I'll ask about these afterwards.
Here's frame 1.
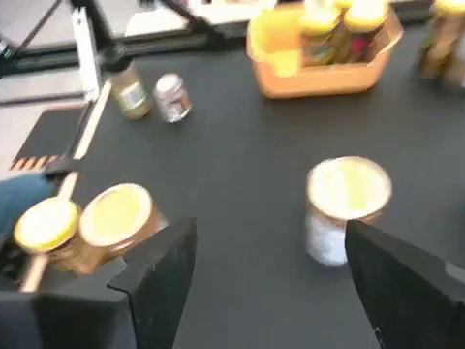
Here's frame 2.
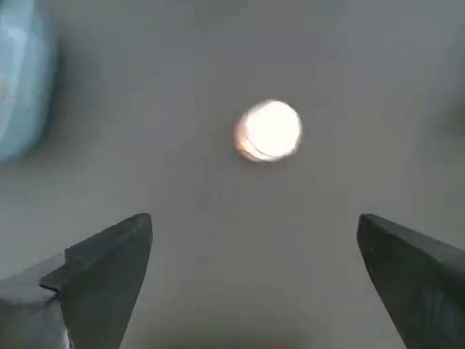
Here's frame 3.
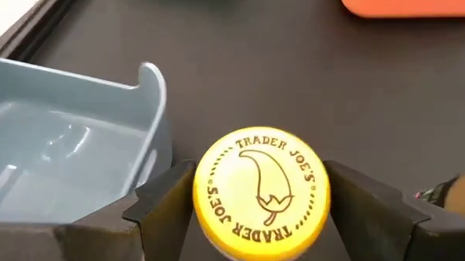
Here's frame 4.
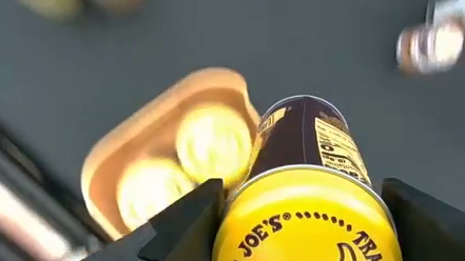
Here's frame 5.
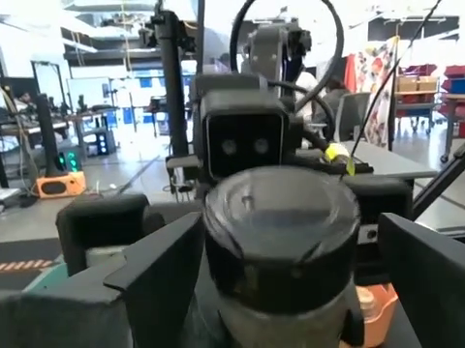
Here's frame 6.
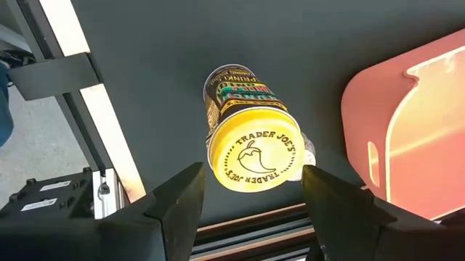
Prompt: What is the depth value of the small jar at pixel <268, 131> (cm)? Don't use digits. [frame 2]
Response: Twenty-two centimetres

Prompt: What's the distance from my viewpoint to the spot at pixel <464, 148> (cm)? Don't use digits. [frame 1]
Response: Thirty-eight centimetres

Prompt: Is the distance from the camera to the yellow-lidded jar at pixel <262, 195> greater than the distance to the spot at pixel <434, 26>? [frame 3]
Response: No

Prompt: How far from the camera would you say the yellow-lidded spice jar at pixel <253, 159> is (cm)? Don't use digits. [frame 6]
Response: Twelve centimetres

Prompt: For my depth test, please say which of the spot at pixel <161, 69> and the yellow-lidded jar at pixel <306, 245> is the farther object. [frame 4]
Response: The spot at pixel <161, 69>

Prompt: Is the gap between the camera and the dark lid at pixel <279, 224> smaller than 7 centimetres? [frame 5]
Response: No

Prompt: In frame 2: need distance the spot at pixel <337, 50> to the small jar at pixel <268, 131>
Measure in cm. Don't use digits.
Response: Thirteen centimetres

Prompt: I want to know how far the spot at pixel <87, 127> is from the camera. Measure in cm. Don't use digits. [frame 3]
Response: Twenty-two centimetres

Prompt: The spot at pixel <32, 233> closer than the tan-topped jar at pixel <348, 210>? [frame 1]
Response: No

